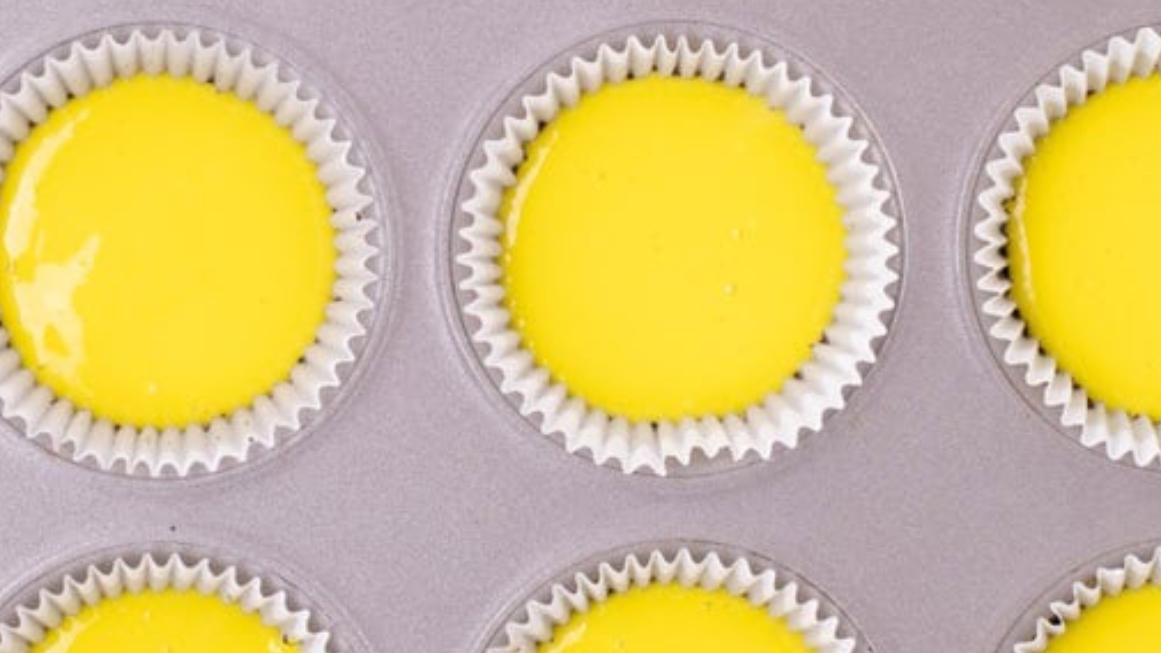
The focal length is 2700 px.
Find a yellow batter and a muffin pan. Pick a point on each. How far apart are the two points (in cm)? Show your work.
Yellow batter: at (159, 254), depth ≈ 44.3 cm
Muffin pan: at (414, 394), depth ≈ 44.3 cm
Offset across the image ≈ 4.8 cm
Depth offset = 44.3 - 44.3 = 0.0 cm
Straight-line distance = √(offset across the image² + depth offset²) = √(4.8² + 0.0²) = 4.8 cm
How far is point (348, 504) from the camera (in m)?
0.443
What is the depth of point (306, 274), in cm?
44.7
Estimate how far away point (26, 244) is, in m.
0.447
